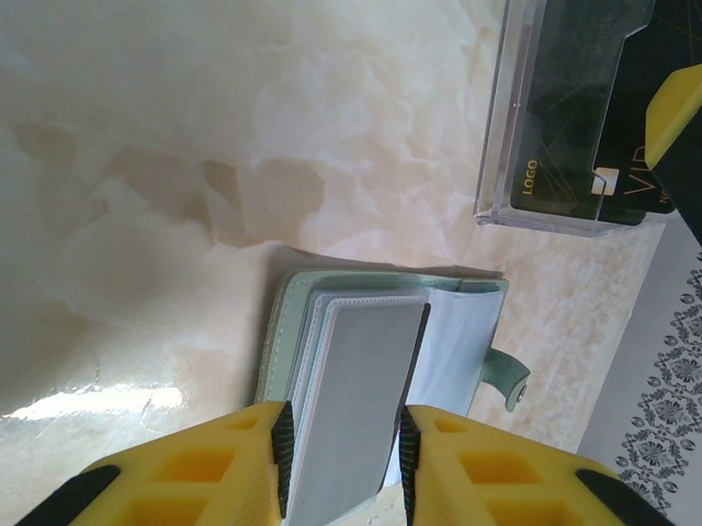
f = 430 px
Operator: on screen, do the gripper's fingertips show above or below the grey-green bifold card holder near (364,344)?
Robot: below
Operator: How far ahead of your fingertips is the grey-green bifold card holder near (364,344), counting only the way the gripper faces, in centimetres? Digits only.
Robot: 5.0
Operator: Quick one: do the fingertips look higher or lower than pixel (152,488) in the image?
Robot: higher
